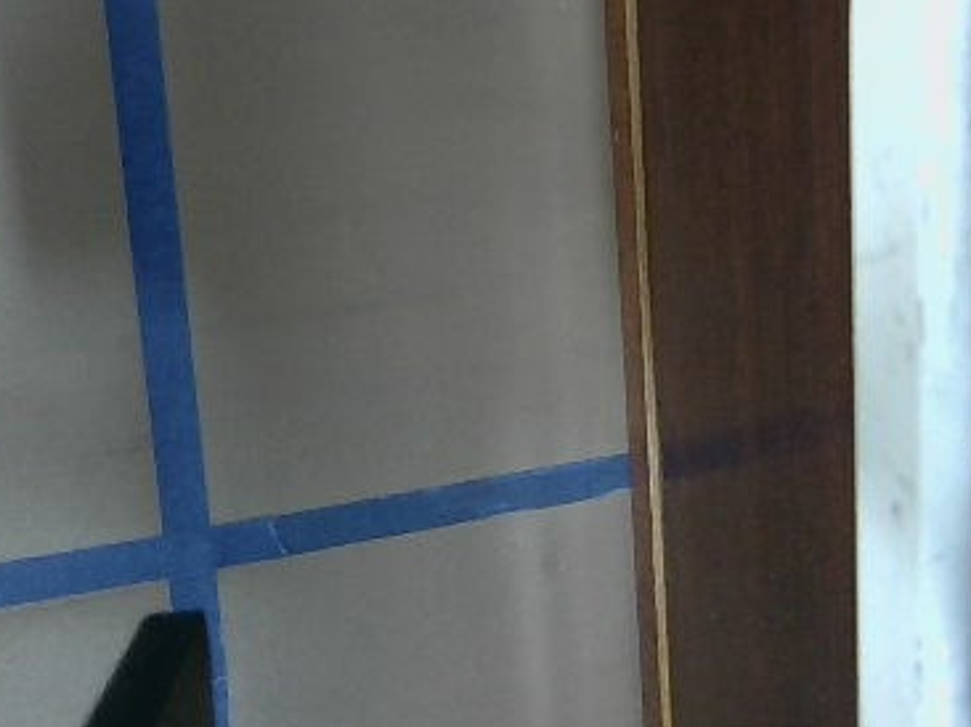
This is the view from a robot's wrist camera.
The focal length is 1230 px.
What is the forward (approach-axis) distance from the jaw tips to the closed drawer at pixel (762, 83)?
approx. 6.6 centimeters
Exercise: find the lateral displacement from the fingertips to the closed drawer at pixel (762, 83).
right: 3.7 centimeters
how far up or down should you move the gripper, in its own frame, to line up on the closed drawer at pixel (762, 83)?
up: 7.0 centimeters
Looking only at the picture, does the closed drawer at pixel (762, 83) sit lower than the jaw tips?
no
